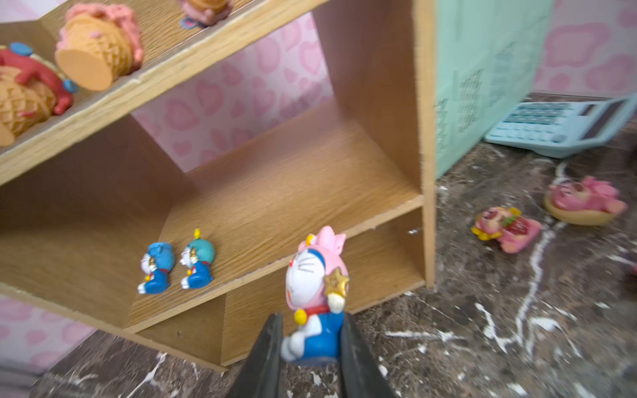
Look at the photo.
Give the depth of the gold star relative to the camera.
Answer: The depth of the gold star is 8.7 centimeters.
Before the grasp: does the pink-hooded figurine seen at [317, 279] fit within a 5.2 centimeters grip aperture?
Answer: Yes
Depth reading at the pink-hooded figurine seen at [317, 279]?
Answer: From the lens, the pink-hooded figurine seen at [317, 279] is about 8.9 centimeters away.
How far does the pink toy seen at [501, 224] lie from the point of view of this shot?
Answer: The pink toy seen at [501, 224] appears at a camera distance of 28.5 centimeters.
